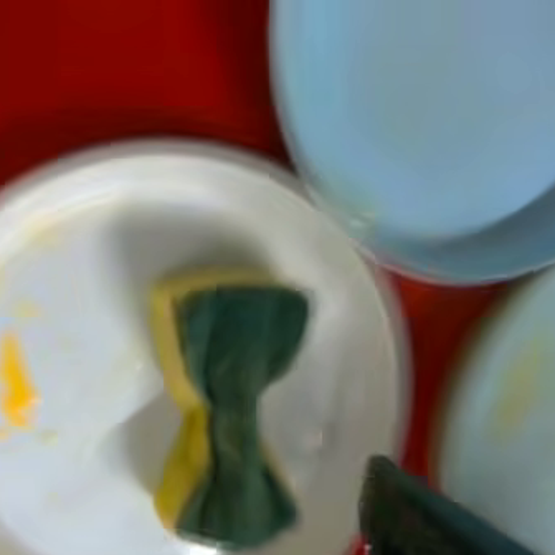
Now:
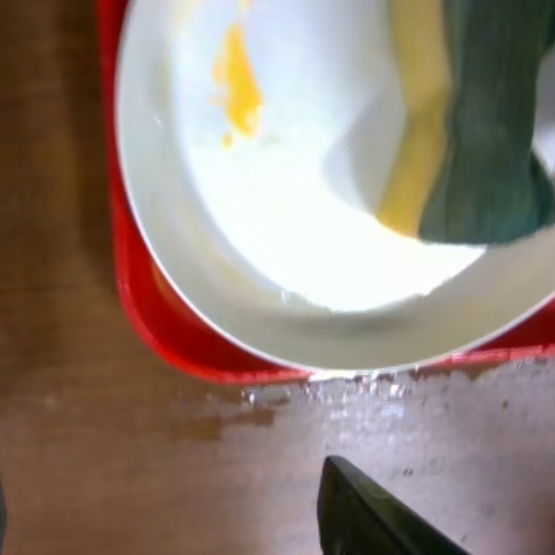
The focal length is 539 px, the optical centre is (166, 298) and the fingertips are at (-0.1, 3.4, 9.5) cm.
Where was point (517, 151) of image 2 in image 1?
[246, 471]
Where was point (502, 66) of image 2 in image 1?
[232, 398]
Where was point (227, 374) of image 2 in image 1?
out of view
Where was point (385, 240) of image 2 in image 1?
[154, 522]
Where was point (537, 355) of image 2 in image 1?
out of view
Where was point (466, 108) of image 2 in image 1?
[216, 424]
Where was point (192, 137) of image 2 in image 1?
out of view
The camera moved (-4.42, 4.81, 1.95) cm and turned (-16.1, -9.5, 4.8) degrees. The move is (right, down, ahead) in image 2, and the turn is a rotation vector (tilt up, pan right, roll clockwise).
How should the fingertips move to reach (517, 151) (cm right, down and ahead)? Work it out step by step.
In image 1: (246, 471)
Lens distortion: small
With the camera's turn undone = (246, 471) rotated by (16.1, 9.5, -4.8) degrees = (343, 307)
Parallax in x = 343 - 517 = -174 px
Pixels from centre = 343 - 166 = 177 px
Depth = (focal length × move right - pixels from centre × move ahead) / parallax = (539 × (-4.42) - 177 × 1.95) / (-174) = (-2382.38 - 345.15) / (-174) = -2727.53 / (-174) = 15.7 cm
Right of the camera = (x - centre x) × depth / focal length = (517 - 166) × 15.7 / 539 = 10.2 cm
Down from the camera = (y - centre y) × depth / focal length = (151 - 298) × 15.7 / 539 = -4.3 cm
From the fingertips = (right, down, depth) - fingertips = (10.2, -4.3, 15.7) - (-0.1, 3.4, 9.5) = (10.3, -7.7, 6.2) cm
Between the fingers? no
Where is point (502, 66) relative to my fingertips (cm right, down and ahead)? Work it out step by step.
In image 1: (232, 398)
Lens distortion: small
With the camera's turn undone = (232, 398) rotated by (16.1, 9.5, -4.8) degrees = (327, 236)
Parallax in x = 327 - 502 = -175 px
Pixels from centre = 327 - 166 = 161 px
Depth = (focal length × move right - pixels from centre × move ahead) / parallax = (539 × (-4.42) - 161 × 1.95) / (-175) = (-2382.38 - 313.95) / (-175) = -2696.33 / (-175) = 15.4 cm
Right of the camera ≈ 9.8 cm
Down from the camera ≈ -6.7 cm
From the fingertips = (right, down, depth) - fingertips = (9.8, -6.7, 15.4) - (-0.1, 3.4, 9.5) = (9.9, -10.1, 5.9) cm
Between the fingers? no
